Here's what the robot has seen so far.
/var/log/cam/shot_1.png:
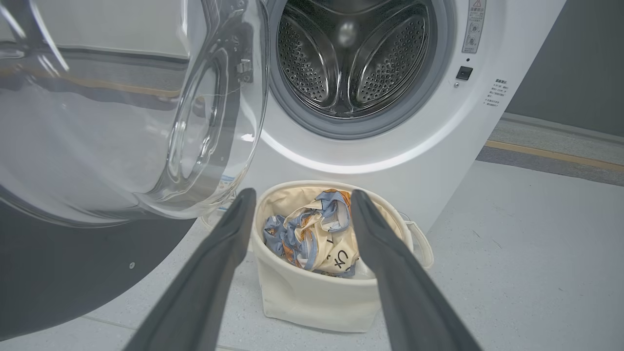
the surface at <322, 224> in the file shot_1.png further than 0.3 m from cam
Yes.
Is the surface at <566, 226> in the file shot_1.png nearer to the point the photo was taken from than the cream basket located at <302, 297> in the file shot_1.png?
No.
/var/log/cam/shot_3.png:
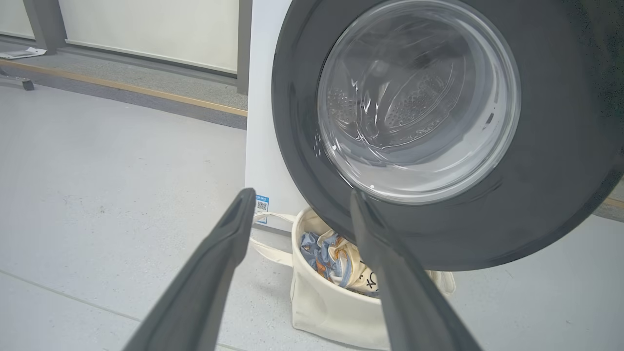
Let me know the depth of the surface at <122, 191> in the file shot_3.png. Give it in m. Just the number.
0.809
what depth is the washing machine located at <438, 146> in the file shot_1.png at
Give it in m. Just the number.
0.479
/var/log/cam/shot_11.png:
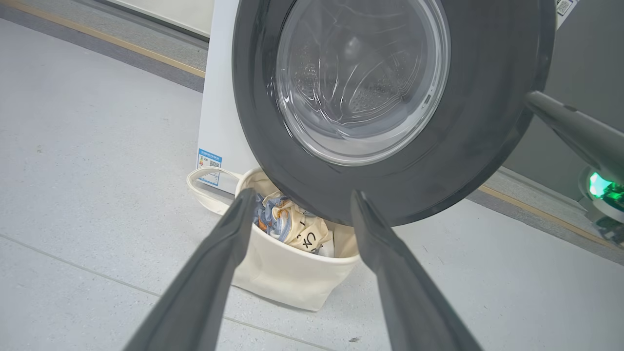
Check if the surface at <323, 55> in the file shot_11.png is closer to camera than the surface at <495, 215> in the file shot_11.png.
Yes.
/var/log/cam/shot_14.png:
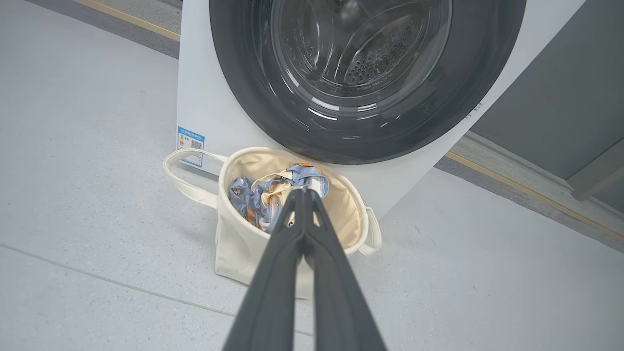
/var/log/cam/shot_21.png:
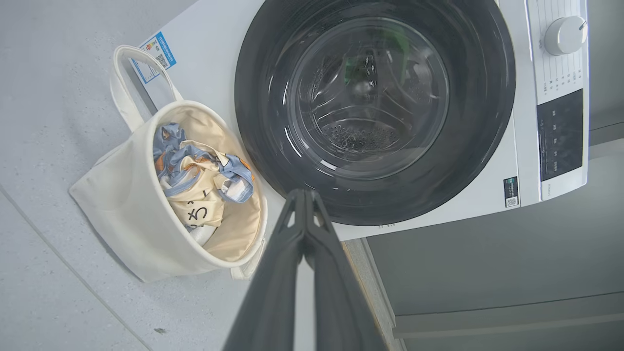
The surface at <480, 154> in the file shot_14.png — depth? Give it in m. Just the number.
1.303
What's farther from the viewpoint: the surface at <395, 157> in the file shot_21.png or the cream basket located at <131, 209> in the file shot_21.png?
surface at <395, 157> in the file shot_21.png
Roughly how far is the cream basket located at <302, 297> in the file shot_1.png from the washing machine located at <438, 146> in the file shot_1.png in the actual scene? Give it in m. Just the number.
0.396
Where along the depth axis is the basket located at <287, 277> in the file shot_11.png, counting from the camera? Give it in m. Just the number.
0.488
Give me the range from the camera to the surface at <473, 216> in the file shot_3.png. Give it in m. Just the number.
0.327
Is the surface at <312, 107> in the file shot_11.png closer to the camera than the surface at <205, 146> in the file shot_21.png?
No.
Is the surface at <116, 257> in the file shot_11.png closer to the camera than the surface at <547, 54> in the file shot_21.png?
No.
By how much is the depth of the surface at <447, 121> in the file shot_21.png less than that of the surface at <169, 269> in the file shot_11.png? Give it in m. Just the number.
0.106
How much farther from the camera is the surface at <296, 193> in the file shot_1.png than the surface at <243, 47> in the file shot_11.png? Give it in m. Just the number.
0.100
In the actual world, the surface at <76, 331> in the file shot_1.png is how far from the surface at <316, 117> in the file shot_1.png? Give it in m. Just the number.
0.651
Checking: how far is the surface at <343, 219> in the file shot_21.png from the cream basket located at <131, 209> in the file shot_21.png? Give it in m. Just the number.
0.393
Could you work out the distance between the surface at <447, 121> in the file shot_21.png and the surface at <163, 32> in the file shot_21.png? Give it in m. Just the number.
0.586
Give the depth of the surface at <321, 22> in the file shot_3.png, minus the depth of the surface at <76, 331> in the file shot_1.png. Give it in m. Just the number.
-0.059
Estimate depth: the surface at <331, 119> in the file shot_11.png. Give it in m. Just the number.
0.556
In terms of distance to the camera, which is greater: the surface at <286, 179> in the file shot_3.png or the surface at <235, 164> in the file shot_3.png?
surface at <235, 164> in the file shot_3.png
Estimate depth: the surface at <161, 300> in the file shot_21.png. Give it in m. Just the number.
0.486
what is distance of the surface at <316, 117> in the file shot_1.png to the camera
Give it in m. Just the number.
0.496
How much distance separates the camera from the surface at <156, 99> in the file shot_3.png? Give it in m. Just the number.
1.338
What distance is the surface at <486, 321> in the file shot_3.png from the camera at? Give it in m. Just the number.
0.611
